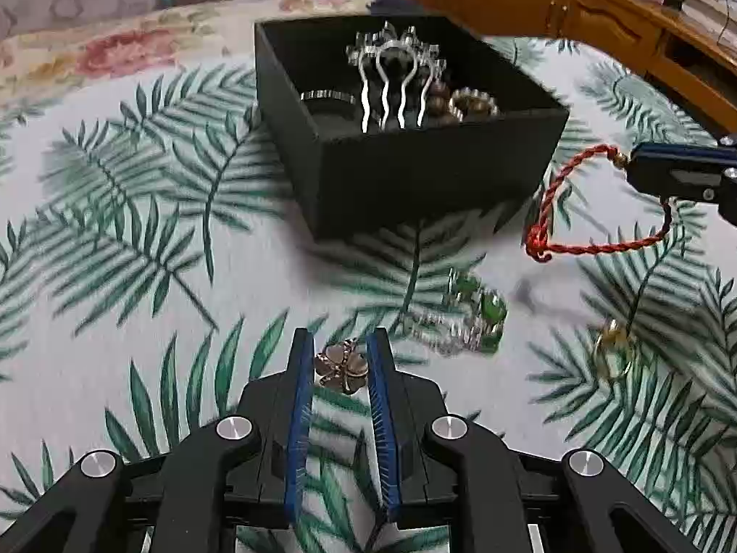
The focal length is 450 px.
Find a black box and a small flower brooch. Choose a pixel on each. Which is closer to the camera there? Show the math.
Black box: at (415, 167), depth ≈ 18.1 cm
Small flower brooch: at (340, 367), depth ≈ 12.6 cm
Depths: 12.6 < 18.1
Closer to the camera: small flower brooch
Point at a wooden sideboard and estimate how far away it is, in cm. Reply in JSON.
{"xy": [560, 0], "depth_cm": 123.9}
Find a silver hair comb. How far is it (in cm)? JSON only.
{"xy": [393, 80], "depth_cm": 26.5}
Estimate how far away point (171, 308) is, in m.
0.168
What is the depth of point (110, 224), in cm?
19.6
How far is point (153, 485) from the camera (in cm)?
6.4
